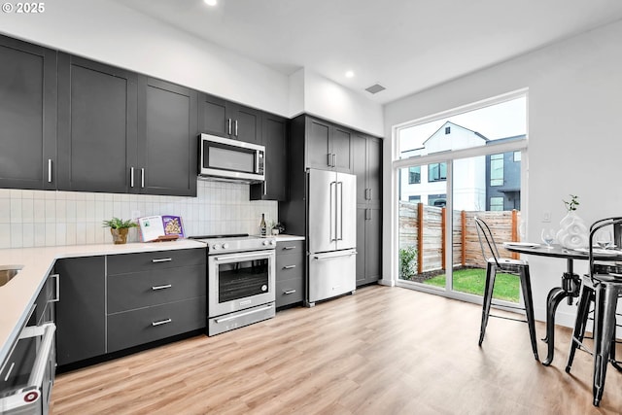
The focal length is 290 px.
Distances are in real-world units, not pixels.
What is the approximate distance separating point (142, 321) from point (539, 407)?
2877 millimetres

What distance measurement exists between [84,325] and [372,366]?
7.16 ft

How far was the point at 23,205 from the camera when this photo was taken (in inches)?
95.3

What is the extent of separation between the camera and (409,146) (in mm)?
4691

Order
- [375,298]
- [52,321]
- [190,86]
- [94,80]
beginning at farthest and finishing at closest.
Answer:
[375,298]
[190,86]
[94,80]
[52,321]

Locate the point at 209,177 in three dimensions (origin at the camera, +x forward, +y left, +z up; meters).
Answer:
(3.22, 1.12, 0.33)

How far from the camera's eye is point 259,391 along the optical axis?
6.42 feet

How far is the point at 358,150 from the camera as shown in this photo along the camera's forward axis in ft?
14.9

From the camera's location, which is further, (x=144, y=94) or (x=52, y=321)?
(x=144, y=94)

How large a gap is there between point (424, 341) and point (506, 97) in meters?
3.09

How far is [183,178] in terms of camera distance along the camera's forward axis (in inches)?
119

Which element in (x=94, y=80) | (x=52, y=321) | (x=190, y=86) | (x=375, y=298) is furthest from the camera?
(x=375, y=298)

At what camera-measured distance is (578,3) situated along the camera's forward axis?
256cm

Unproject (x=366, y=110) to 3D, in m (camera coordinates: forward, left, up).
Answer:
(4.62, -0.88, 1.54)

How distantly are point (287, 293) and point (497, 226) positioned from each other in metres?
2.78

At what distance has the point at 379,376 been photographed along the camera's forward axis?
2123 mm

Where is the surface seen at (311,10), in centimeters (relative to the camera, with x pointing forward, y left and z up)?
(271, 0, 183)

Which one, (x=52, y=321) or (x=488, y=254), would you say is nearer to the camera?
(x=52, y=321)

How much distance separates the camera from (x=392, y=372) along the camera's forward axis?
217 cm

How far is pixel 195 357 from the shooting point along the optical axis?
2400 millimetres

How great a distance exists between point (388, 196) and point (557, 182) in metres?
2.17

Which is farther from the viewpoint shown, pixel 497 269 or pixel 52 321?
pixel 497 269

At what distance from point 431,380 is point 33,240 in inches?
131
